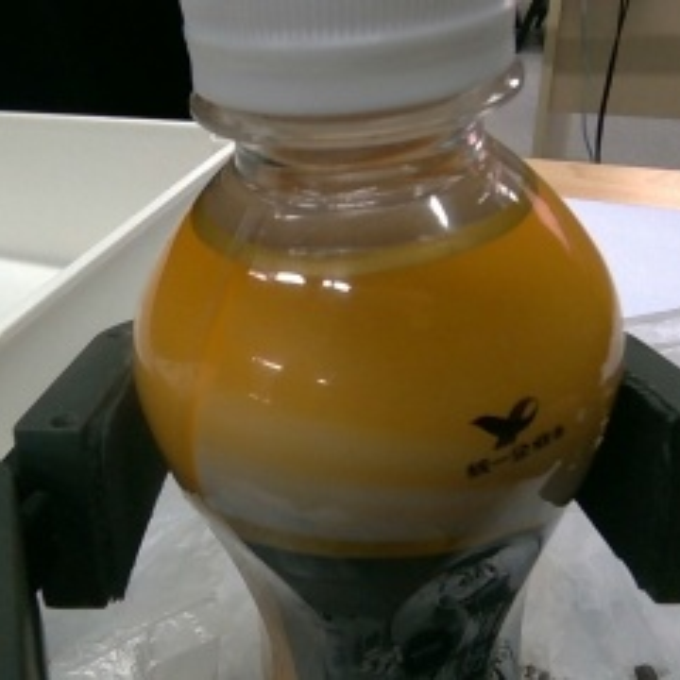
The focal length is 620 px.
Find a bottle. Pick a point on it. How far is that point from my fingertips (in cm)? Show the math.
Where the fingertips would meet: pixel (373, 375), depth ≈ 11.2 cm
Bottle: pixel (378, 324), depth ≈ 6.1 cm
Forward = object depth − fingertip depth = 6.1 − 11.2 = -5.1 cm
Right of the fingertips ≈ -0.4 cm
Down from the fingertips ≈ -0.8 cm
Straight-line distance = √(forward² + right² + down²) = √((-5.1)² + (-0.4)² + (-0.8)²) = 5.2 cm
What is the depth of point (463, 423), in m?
0.06
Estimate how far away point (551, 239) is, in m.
0.07
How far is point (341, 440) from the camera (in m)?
0.06
